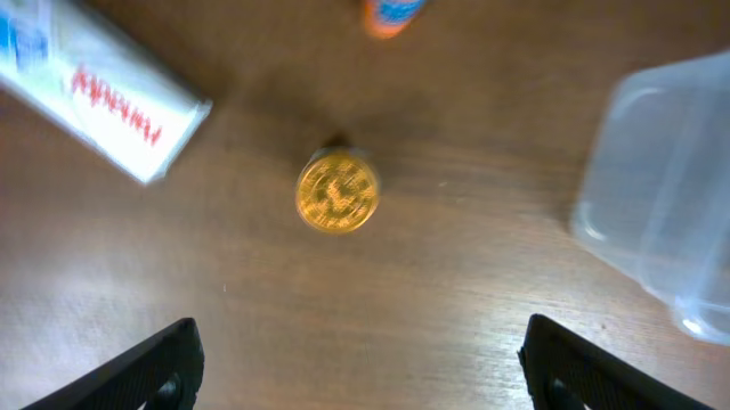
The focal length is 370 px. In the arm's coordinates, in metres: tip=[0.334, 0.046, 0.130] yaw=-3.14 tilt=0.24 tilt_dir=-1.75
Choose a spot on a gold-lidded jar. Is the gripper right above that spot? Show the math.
Gold-lidded jar: pixel (339, 193)
Where the gripper would land: (356, 233)
Offset right in the picture ≈ -0.008 m
Offset up in the picture ≈ 0.021 m
Picture right, in the arm's axes = (cos(yaw), sin(yaw)) = (cos(-3.14), sin(-3.14)) = (-1.000, -0.002)
Picture up, in the arm's axes = (-sin(yaw), cos(yaw)) = (0.002, -1.000)
Move = offset right × picture right + offset up × picture up = -0.008 × (-1.000, -0.002) + 0.021 × (0.002, -1.000) = (0.008, -0.021) m
Goal = tip + move = (0.334, 0.046) + (0.008, -0.021) = (0.342, 0.025) m
Length of the move = √(0.008² + (-0.021)²) = 0.022 m
Lined up (within 0.02 m)? 0.022 ≥ 0.02, so no
